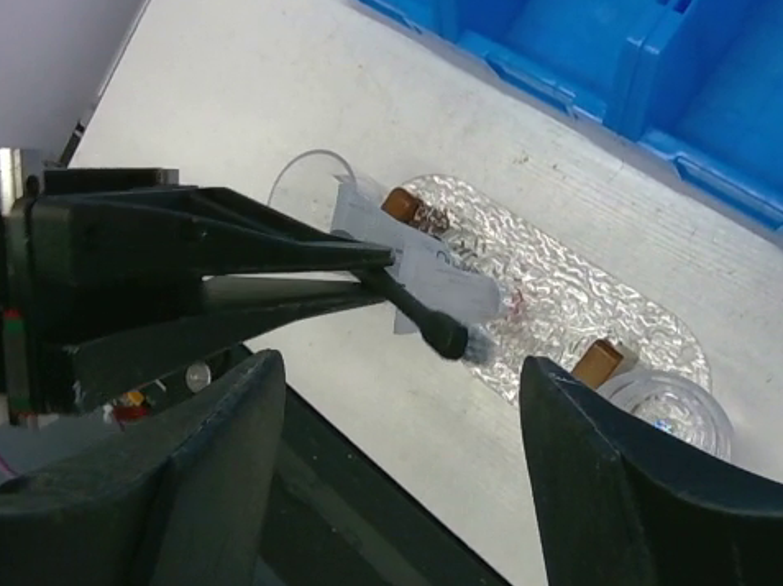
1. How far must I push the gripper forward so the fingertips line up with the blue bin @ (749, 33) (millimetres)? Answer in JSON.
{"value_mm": 324}
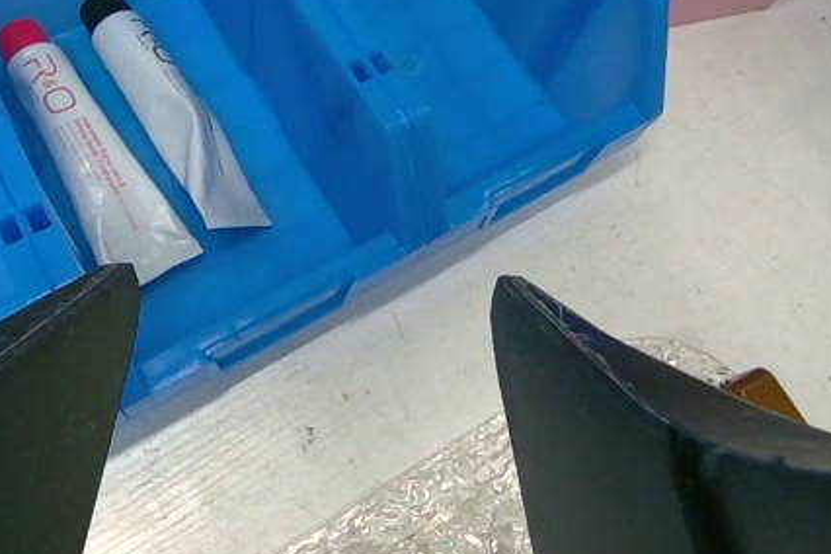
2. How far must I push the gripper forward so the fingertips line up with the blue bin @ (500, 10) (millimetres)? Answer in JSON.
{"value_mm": 301}
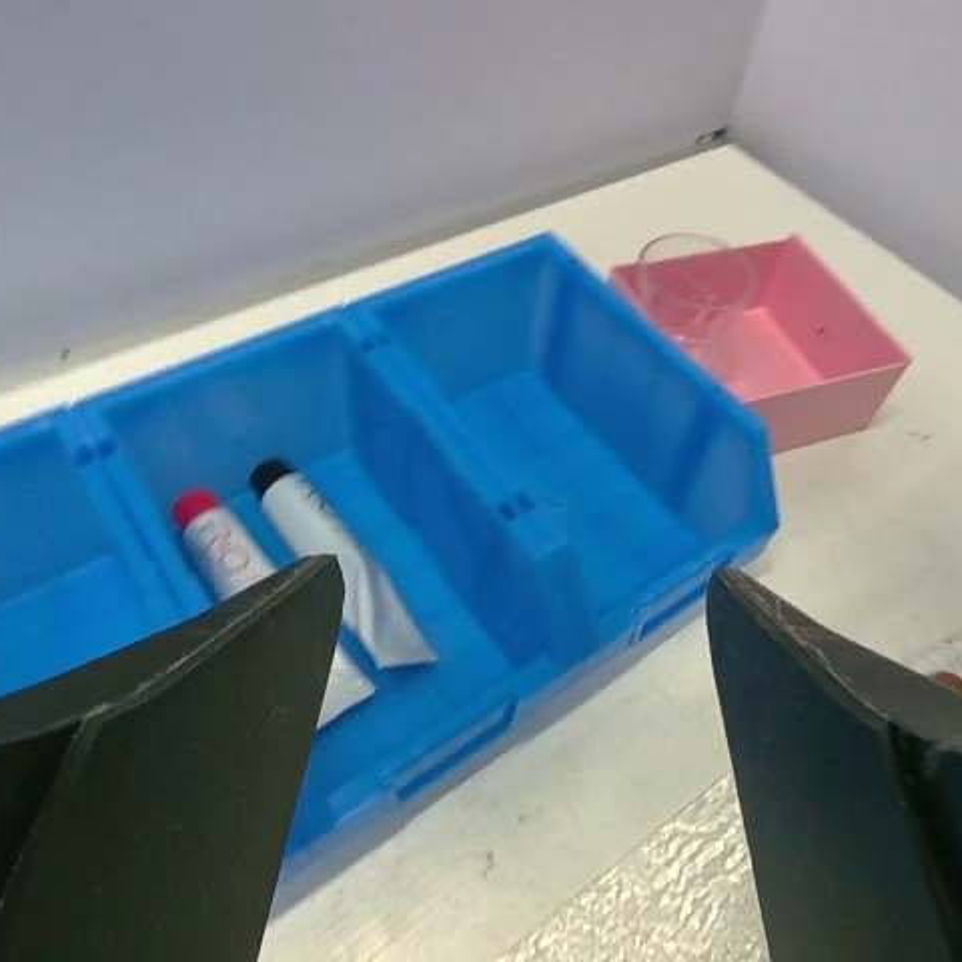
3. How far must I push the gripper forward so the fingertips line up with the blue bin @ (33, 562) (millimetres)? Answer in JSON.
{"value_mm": 151}
